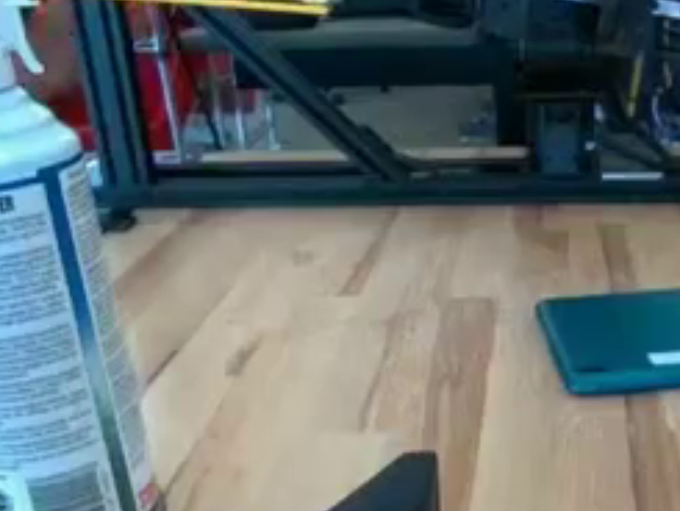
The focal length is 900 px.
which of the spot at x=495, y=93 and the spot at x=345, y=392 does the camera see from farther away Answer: The spot at x=495, y=93
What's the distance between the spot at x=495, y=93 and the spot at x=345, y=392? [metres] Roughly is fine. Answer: Approx. 0.62 meters
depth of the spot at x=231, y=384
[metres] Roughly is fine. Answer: Approx. 0.49 meters
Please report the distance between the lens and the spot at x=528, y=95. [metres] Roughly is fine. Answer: Approx. 0.72 meters
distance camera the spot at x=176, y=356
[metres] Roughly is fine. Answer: Approx. 0.53 meters
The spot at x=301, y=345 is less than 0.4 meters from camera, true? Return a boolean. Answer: False
